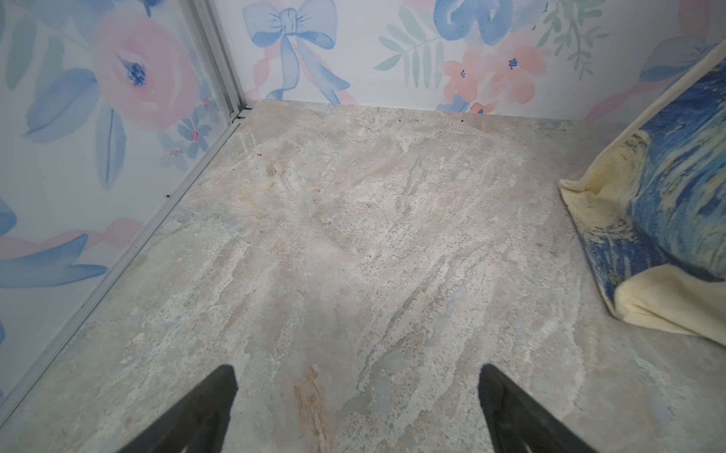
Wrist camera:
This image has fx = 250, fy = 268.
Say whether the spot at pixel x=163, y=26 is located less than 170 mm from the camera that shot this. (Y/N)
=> N.
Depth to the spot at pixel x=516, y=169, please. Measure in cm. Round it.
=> About 31 cm from the camera.
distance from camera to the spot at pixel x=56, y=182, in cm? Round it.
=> Depth: 24 cm.
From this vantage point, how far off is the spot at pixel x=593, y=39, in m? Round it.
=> 0.34 m or so.
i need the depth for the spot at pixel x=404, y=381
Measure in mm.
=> The depth is 177 mm.
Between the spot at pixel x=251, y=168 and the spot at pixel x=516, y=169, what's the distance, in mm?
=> It comes to 329 mm.
